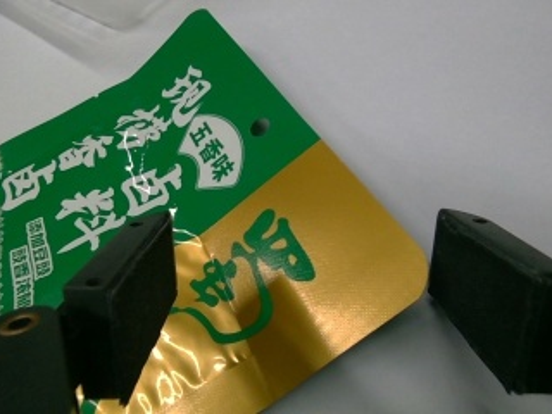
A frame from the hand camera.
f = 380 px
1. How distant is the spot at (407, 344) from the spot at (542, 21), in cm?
14.3
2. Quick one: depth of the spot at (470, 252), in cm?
7.5
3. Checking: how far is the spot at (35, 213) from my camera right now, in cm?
14.7
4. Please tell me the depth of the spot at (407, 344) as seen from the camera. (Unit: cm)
10.1
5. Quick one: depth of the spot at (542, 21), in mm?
152
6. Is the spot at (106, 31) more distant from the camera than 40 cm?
No
